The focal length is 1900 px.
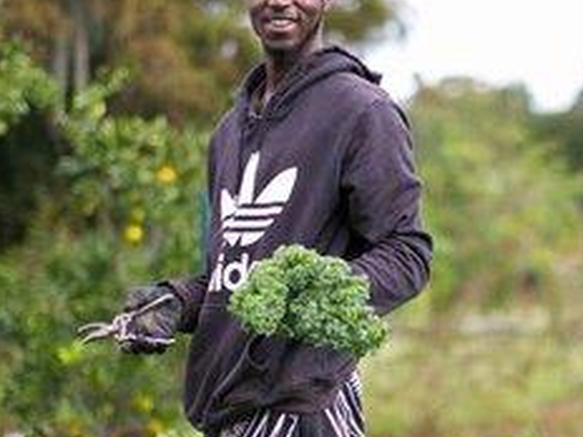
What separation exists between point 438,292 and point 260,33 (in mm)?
16060

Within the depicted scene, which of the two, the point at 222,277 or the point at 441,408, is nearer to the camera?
the point at 222,277

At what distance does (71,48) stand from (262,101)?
1136 cm

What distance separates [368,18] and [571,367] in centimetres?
404

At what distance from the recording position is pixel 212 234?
4490mm

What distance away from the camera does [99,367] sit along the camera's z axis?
973cm

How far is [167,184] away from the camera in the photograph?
403 inches

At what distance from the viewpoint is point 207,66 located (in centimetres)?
1606

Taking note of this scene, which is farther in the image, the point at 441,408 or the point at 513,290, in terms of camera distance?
the point at 513,290

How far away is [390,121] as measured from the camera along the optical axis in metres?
4.29

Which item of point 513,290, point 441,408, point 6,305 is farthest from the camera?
point 513,290

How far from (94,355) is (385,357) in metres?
6.36

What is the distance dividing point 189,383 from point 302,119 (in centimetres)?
67

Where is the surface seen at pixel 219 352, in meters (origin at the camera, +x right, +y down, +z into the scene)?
(-0.16, 0.30, 4.30)

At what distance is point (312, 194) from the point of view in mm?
4262

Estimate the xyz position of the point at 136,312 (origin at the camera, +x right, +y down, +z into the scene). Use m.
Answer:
(-0.35, 0.21, 4.30)

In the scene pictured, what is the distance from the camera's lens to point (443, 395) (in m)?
14.7

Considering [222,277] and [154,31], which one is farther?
[154,31]

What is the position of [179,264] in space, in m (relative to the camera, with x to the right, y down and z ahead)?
(-0.59, 0.25, 10.09)

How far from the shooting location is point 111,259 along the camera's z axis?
1020 cm

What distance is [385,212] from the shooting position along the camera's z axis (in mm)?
4211

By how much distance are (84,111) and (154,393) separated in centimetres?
168

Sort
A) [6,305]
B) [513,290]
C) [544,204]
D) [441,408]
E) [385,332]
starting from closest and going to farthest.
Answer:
[385,332] < [6,305] < [441,408] < [513,290] < [544,204]
